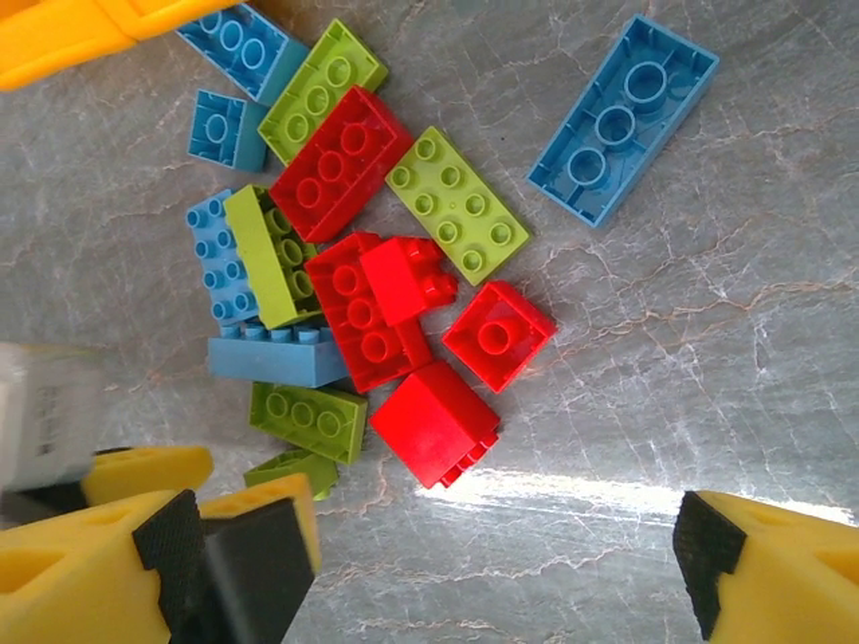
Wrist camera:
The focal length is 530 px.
In the camera picture, the vertical way to aim at the lime-green eight-stud brick at (436, 184) is up.
The side of the gripper that the long blue brick at (299, 356) is on is the left.
Along where the gripper points, the separation between its tips and the long blue brick at (299, 356) is 133 millimeters.
The approach depth from the fingertips to the lime-green eight-stud brick at (436, 184) is about 154 millimeters.
